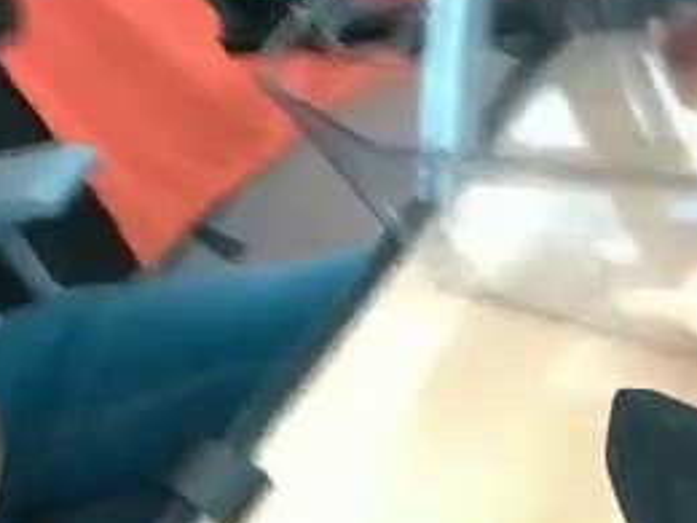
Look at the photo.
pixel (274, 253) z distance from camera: 1.90 m.
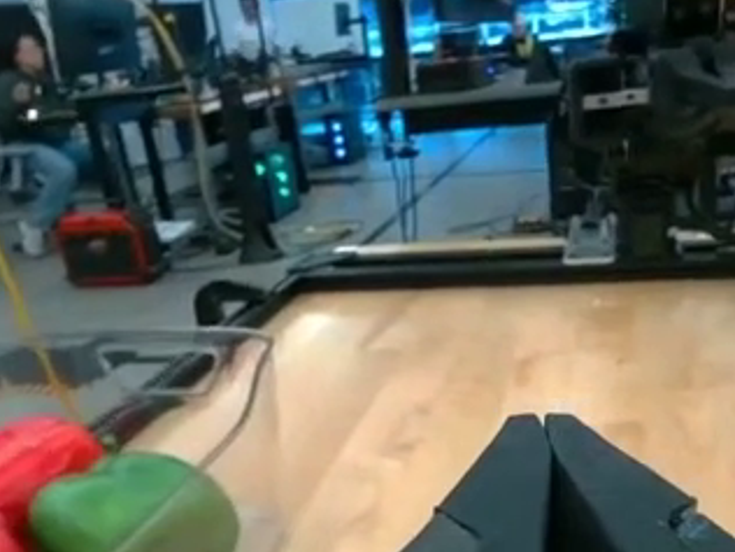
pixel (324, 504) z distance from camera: 0.44 m.
